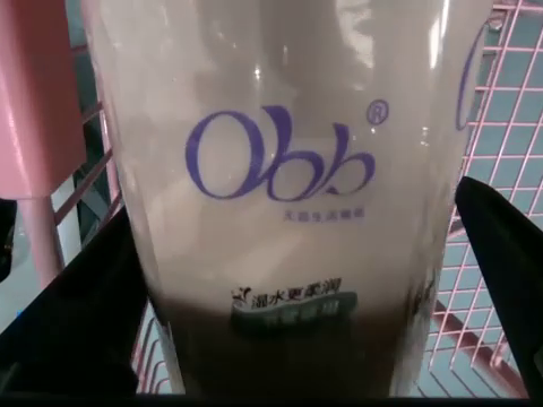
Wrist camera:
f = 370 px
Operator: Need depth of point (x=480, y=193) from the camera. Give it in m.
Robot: 0.109 m
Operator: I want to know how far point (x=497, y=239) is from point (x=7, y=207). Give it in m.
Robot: 0.789 m
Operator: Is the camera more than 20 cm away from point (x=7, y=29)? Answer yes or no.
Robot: no
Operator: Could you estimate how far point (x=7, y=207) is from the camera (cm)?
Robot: 67.6 cm
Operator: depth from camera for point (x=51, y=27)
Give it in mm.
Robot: 89 mm
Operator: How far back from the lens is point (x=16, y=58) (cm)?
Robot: 7.9 cm
